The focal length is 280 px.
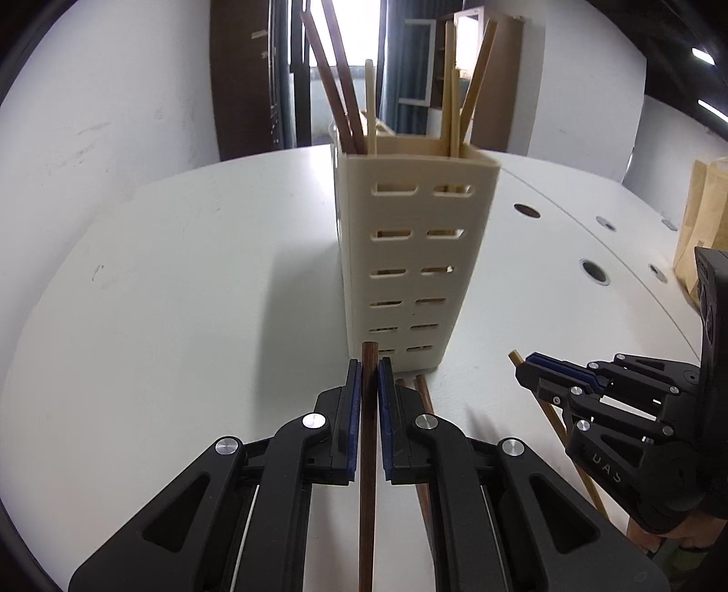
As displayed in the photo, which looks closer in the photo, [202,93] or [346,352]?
[346,352]

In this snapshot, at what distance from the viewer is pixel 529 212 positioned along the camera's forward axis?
0.452 metres

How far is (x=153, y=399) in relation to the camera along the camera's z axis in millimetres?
175

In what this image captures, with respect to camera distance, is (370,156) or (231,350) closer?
(370,156)

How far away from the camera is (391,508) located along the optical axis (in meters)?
0.138

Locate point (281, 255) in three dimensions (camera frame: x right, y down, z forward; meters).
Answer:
(-0.105, -0.054, 0.323)

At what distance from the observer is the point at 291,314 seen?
0.255 meters

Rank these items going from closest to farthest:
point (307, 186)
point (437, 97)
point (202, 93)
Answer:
point (307, 186) < point (202, 93) < point (437, 97)

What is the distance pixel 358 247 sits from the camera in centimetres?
12.9

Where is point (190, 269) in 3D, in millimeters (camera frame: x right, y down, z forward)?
(-226, -39, 301)

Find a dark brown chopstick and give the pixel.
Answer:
(368, 477)

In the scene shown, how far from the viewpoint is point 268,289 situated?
279 millimetres

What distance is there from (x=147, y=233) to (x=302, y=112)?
112.32 inches

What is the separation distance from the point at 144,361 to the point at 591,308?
0.506 m

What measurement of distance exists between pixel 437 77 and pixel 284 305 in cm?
286.2

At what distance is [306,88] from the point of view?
2.279 meters

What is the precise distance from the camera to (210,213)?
1.353 ft

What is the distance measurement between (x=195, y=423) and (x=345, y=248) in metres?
0.173
